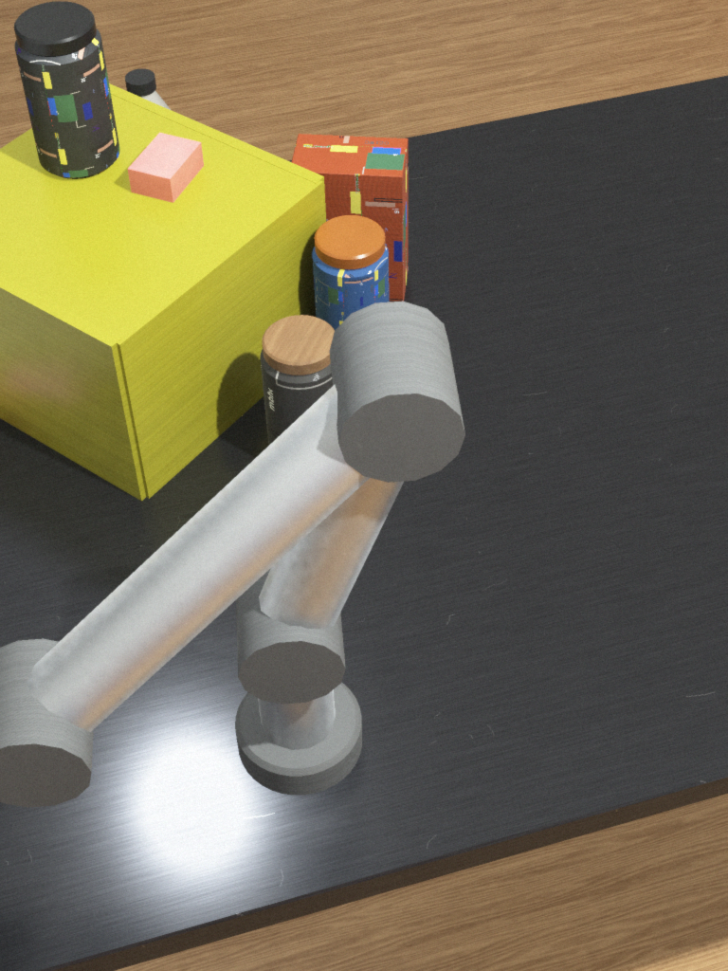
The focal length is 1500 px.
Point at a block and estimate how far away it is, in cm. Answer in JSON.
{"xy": [166, 167], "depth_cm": 132.3}
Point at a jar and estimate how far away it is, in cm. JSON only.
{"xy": [66, 89], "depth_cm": 128.4}
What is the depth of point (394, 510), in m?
1.325
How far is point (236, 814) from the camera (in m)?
1.123
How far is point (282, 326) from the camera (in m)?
1.285
